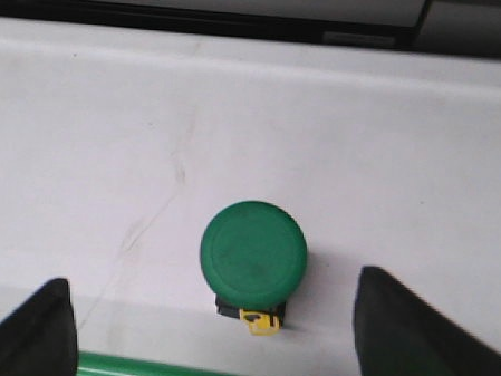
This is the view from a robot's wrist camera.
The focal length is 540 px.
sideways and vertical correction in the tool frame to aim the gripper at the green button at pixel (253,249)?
right by 13 millimetres, then down by 20 millimetres

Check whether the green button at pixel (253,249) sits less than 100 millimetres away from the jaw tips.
yes

